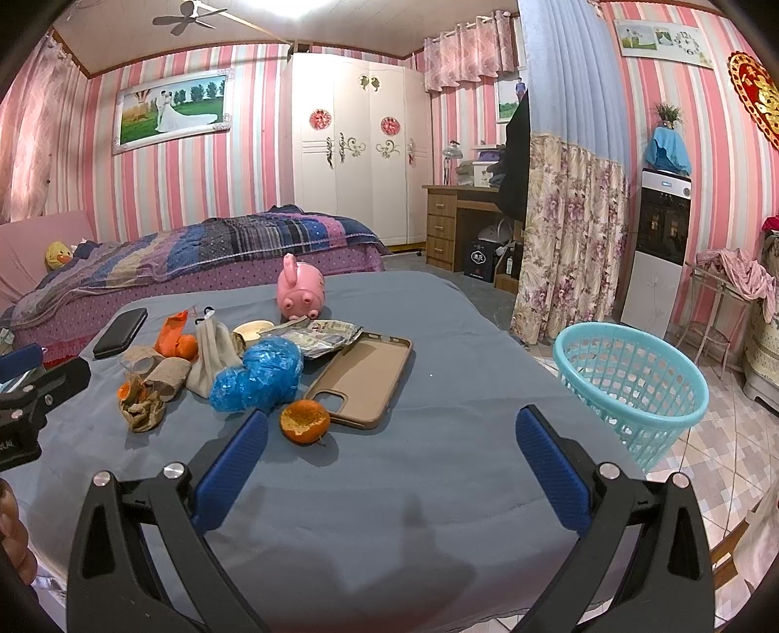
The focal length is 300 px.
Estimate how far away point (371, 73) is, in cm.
229.5
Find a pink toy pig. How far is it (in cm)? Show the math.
Location: (301, 282)
Opposite edges: (300, 262), (300, 317)
Size in the image = 317 - 262 = 55 px
Actual size ≈ 8.1 cm
Depth = focal length × actual size / size in the image = 300 × 8.1 / 55 = 44.2 cm
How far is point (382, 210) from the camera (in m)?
2.930
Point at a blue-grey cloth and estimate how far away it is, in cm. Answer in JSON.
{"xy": [423, 522], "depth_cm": 16.3}
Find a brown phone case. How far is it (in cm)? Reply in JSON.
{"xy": [363, 372], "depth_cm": 31.5}
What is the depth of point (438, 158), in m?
2.960
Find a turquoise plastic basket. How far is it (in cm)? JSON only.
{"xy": [637, 381], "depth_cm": 37.1}
